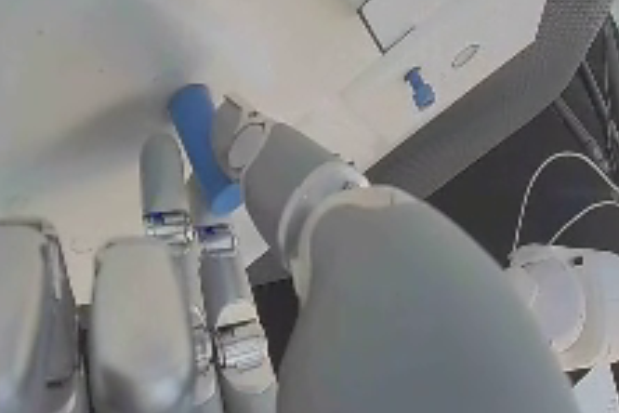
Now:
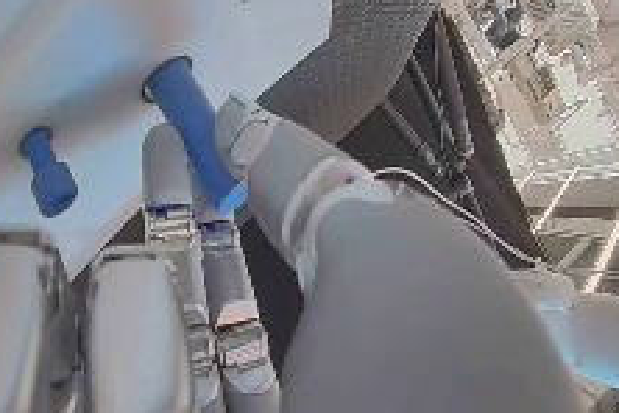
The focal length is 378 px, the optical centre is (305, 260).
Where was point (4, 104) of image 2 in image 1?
[406, 48]
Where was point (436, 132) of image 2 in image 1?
[603, 131]
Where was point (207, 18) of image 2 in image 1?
[483, 25]
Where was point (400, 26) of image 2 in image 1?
[576, 34]
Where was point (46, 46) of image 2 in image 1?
[432, 27]
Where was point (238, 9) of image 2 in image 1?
[495, 22]
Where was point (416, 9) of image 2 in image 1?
[589, 22]
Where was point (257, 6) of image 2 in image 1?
[503, 21]
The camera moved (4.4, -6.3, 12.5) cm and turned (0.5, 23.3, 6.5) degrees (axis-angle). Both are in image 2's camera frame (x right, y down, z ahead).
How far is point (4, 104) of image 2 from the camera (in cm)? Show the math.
In image 1: (406, 48)
Lens distortion: too large to triangulate
Depth ≈ 7.8 cm
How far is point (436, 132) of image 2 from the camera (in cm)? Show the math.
In image 1: (603, 131)
Lens distortion: too large to triangulate
Depth ≈ 69.7 cm
